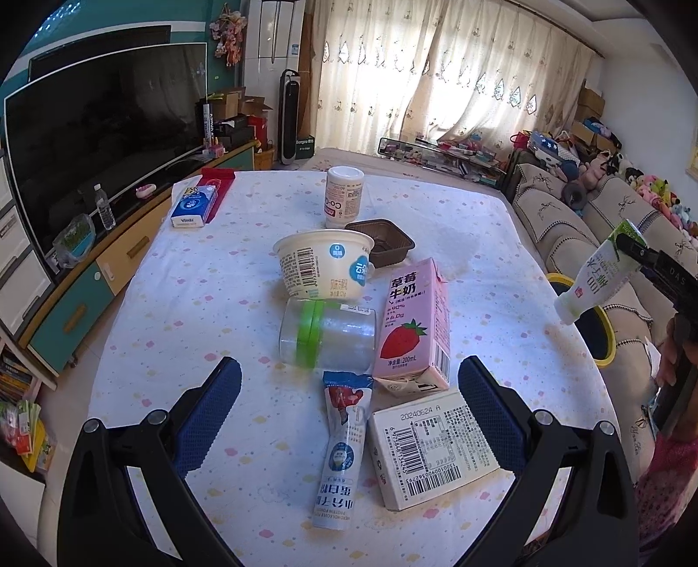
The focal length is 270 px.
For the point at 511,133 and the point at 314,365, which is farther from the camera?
the point at 511,133

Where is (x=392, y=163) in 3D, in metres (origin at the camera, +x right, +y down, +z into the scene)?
(0.416, -1.125, 2.235)

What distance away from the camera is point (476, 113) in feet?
6.827

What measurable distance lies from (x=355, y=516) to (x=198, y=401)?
0.148 m

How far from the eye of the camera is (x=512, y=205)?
1.922 m

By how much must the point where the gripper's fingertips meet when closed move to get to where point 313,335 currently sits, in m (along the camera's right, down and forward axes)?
(-0.023, -0.001, 0.058)

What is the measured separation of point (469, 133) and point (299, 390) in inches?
117.25

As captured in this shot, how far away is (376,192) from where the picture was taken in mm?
439

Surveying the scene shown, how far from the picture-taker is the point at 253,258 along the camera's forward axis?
1.004 ft

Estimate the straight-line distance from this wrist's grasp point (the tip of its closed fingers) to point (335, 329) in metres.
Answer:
0.063

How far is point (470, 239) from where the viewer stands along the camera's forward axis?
1.299ft

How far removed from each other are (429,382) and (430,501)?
0.317 ft

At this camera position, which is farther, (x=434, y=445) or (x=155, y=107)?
(x=155, y=107)

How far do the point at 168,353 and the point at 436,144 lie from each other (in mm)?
2833

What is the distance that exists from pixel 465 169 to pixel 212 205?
8.164 ft

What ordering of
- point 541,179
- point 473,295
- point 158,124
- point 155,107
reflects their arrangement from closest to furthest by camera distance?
point 473,295 < point 155,107 < point 158,124 < point 541,179

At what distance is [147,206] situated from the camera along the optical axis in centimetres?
104.1

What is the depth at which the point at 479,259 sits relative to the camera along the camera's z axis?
0.359m

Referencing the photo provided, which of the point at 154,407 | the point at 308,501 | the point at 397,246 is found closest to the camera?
the point at 308,501

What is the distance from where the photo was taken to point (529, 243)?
1.511 m

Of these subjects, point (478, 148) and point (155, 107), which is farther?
point (478, 148)

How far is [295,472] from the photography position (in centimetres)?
15.6

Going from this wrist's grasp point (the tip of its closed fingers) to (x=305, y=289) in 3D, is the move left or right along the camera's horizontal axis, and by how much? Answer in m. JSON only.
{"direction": "left", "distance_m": 0.033}

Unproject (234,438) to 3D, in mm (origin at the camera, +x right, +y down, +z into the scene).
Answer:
(-84, 114, 166)

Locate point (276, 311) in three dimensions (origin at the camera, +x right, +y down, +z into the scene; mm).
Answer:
(-69, 24, 256)

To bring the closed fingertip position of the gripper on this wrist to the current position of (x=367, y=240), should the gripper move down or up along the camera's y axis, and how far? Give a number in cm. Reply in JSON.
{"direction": "up", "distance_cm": 7.6}

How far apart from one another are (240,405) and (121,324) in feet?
0.556
